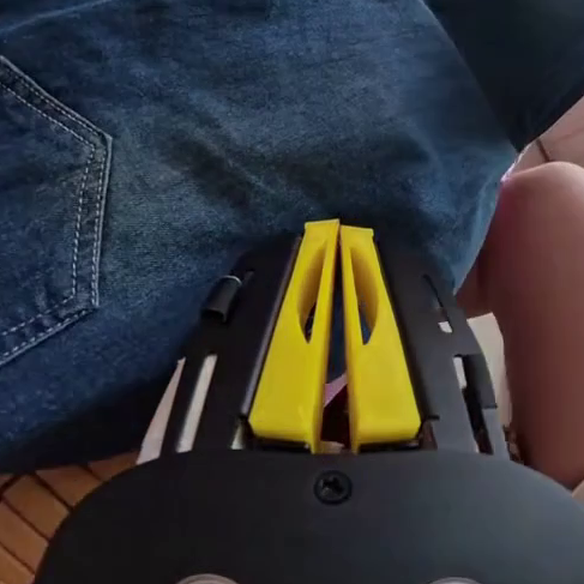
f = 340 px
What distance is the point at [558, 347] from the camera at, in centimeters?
26.1 centimeters or so.
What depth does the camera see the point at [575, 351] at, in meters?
Close to 0.245 meters.
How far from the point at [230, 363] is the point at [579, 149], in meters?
Straight line: 2.178 meters.
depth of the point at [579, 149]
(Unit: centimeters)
Roughly 132.6 centimeters.
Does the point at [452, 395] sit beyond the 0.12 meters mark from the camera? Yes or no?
no
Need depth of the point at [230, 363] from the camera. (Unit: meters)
0.079 meters from the camera.
